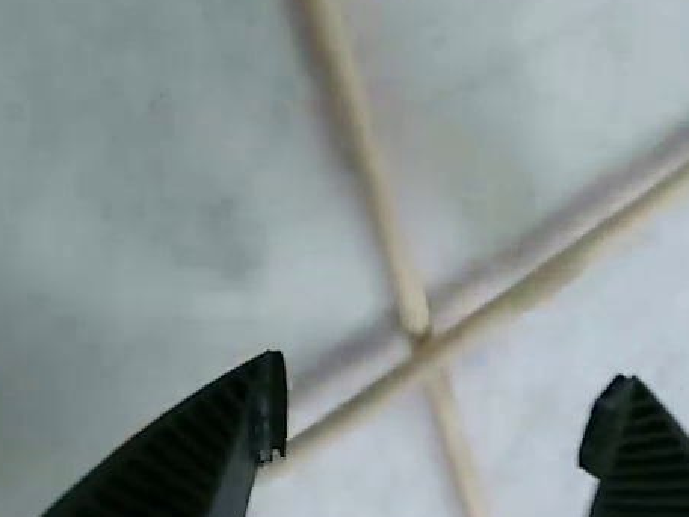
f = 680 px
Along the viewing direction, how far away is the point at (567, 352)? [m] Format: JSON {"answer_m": 0.145}
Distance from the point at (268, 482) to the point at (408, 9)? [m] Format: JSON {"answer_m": 0.105}
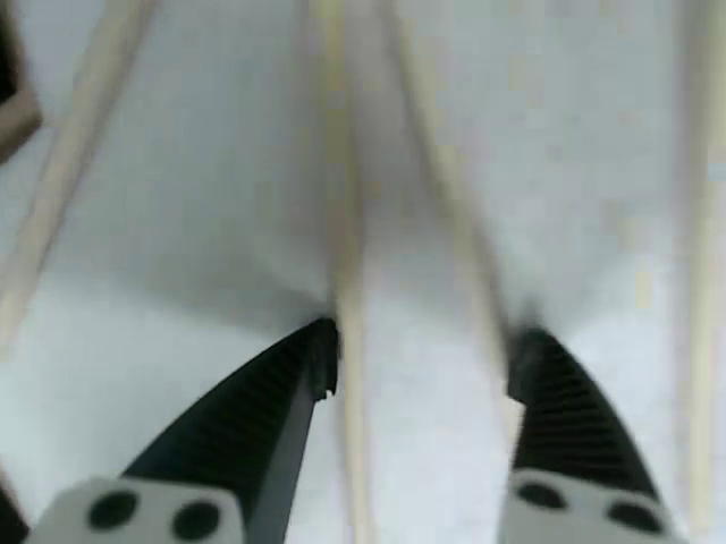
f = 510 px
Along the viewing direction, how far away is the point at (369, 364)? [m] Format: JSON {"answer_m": 0.122}
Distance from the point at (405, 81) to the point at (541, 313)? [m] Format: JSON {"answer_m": 0.057}
